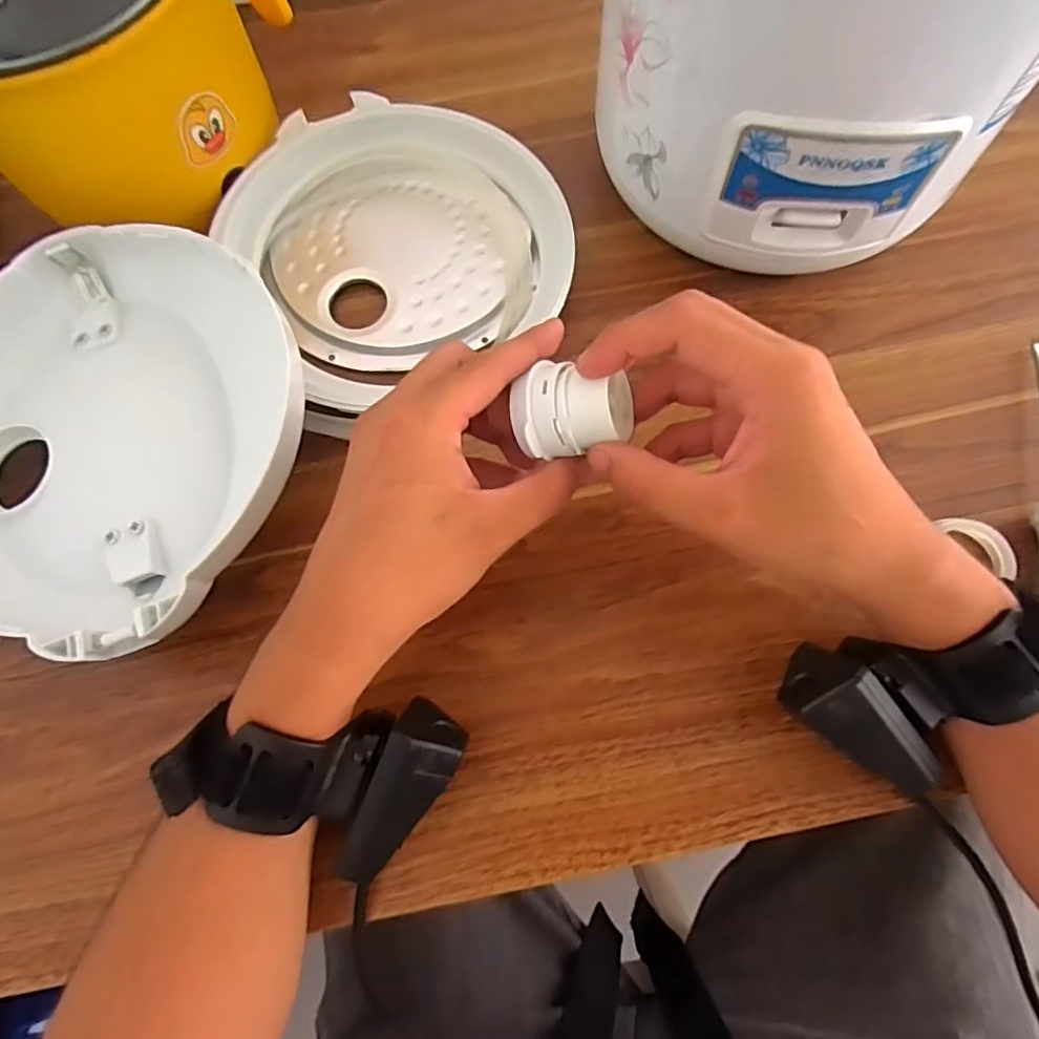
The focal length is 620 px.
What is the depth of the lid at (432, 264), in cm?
36.3
